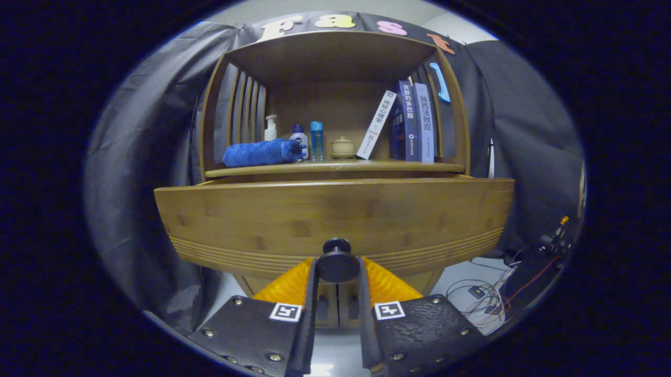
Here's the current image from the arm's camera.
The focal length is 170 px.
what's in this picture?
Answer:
A fisheye view of a gripper in front of a wooden cabinet with an open drawer, with books, bottles and a small pot on the shelf above.
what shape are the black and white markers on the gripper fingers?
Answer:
They're square.
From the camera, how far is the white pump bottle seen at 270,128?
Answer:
Around 51.2cm.
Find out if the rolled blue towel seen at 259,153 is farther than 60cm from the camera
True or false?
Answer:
False.
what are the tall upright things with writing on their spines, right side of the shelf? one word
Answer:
Books
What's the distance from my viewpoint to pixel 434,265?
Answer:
Around 18.1cm.
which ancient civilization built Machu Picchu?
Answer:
The Inca
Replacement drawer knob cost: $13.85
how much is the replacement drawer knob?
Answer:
$13.85
